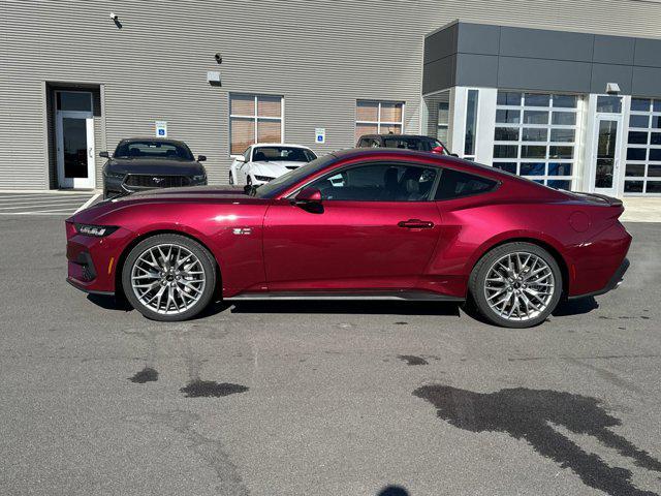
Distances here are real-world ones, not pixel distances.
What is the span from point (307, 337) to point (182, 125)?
634 inches

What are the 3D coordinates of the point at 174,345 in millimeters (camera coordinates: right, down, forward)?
(-1192, 744, 4992)

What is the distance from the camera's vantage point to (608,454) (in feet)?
11.1

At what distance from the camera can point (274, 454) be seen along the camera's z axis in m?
3.30

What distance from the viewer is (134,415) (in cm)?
370

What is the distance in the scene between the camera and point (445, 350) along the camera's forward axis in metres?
5.04

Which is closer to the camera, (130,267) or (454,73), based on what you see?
(130,267)

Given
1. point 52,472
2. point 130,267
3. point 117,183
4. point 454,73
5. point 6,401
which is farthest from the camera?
point 454,73

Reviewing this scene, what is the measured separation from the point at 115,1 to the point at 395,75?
29.0ft

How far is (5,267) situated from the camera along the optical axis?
789cm

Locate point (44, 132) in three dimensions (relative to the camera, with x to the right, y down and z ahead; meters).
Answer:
(-8.52, -3.44, 19.55)

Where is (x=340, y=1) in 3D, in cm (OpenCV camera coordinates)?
(31, -776, 2062)

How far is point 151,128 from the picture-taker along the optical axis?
786 inches

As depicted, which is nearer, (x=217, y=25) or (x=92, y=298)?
(x=92, y=298)

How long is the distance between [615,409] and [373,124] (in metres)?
18.3

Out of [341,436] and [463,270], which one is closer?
[341,436]

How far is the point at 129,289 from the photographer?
5543 mm

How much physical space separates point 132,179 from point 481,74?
11.5 meters

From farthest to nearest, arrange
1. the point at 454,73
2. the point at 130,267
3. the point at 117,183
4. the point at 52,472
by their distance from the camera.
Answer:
1. the point at 454,73
2. the point at 117,183
3. the point at 130,267
4. the point at 52,472

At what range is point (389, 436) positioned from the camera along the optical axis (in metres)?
3.53

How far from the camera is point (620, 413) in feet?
12.8

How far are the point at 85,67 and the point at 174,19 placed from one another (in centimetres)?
300

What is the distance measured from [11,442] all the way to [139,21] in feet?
60.2
